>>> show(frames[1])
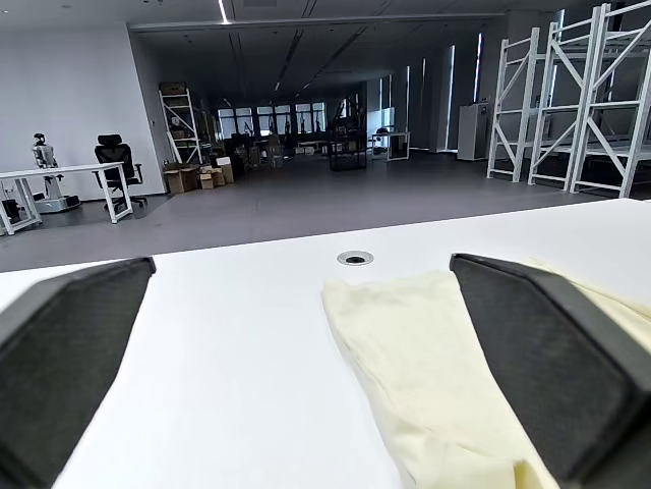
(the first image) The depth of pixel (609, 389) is 5 cm.
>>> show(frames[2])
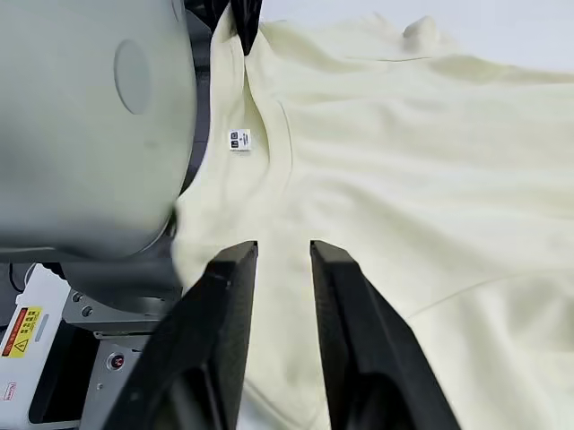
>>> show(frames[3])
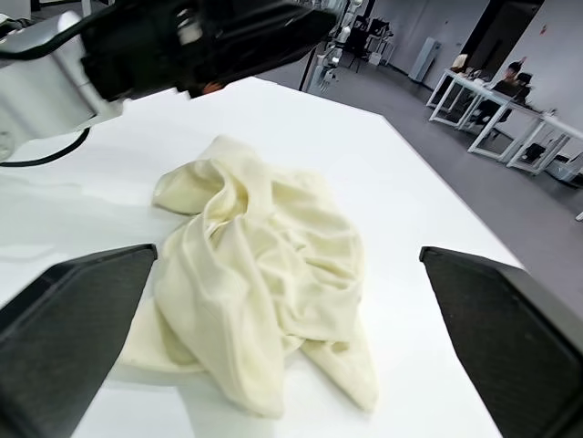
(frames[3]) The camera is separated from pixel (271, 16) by 15 cm.
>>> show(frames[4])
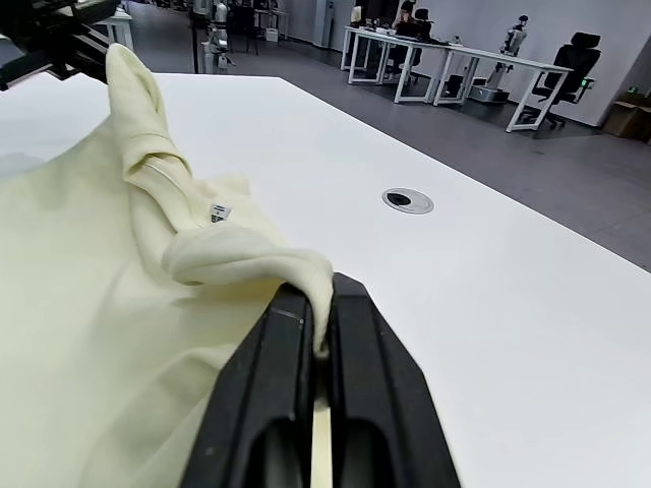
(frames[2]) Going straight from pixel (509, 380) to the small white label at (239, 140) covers 22 cm.
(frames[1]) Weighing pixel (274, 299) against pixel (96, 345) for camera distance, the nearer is pixel (96, 345).
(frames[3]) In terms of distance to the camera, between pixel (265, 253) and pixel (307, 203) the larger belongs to pixel (307, 203).
